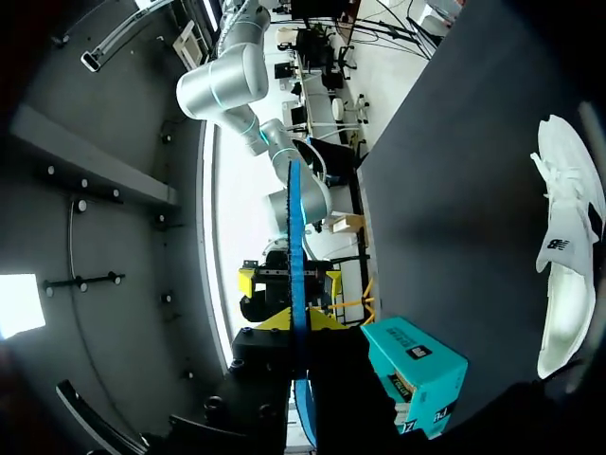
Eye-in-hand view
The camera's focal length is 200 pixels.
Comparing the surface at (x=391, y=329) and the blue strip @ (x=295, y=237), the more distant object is the surface at (x=391, y=329).
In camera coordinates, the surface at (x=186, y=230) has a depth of 2.88 m.
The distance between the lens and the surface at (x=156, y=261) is 2.51 m.
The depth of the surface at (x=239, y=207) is 3.22 m.
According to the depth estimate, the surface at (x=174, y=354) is 2.36 m from the camera.
